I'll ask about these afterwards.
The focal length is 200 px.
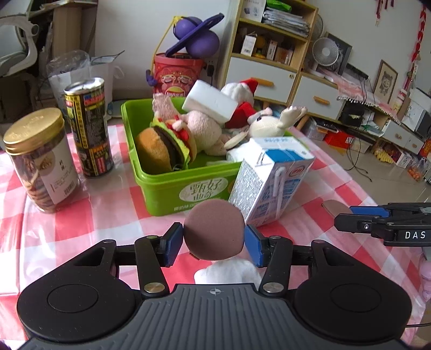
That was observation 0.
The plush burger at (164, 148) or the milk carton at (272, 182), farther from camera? The plush burger
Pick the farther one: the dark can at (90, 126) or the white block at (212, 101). The white block
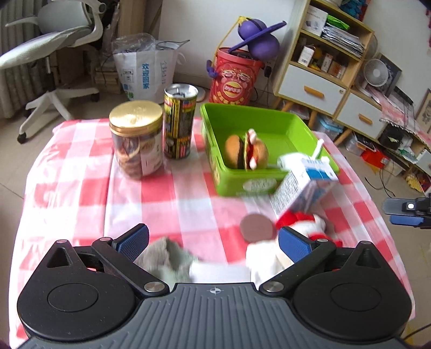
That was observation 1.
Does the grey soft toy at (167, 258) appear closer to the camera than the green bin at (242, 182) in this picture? Yes
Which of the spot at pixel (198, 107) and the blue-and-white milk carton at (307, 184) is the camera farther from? The spot at pixel (198, 107)
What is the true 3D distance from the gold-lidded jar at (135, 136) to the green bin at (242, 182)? 16.8 cm
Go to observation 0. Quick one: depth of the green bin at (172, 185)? 18.6 cm
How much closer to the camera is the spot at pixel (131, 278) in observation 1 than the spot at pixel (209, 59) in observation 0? 93.9 cm
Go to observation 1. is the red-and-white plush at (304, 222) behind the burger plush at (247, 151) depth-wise No
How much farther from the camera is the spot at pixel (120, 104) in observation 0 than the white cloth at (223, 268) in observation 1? 84.4 cm
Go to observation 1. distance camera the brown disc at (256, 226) 29.4 cm
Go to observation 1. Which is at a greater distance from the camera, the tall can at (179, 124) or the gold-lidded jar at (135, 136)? The tall can
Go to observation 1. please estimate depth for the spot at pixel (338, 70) 86.2 cm
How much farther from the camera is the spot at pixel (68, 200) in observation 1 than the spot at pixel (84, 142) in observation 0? 5.5 cm
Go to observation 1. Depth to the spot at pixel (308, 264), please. 7.1 cm
